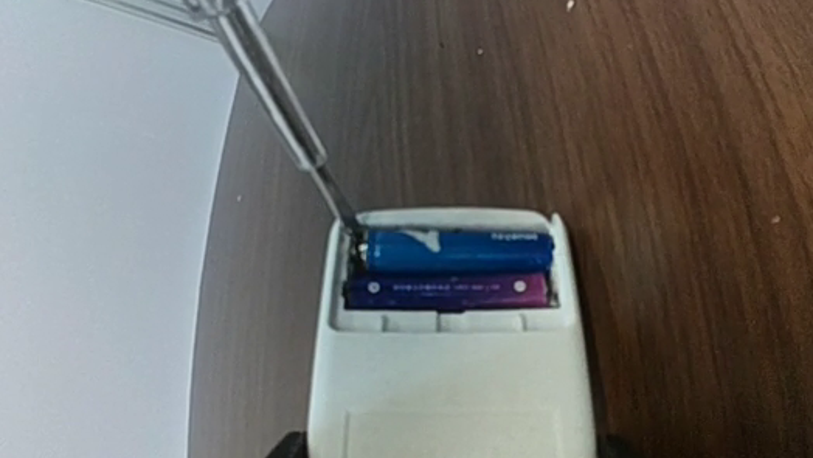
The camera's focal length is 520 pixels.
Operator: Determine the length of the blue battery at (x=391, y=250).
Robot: Roughly 0.042 meters at its longest.
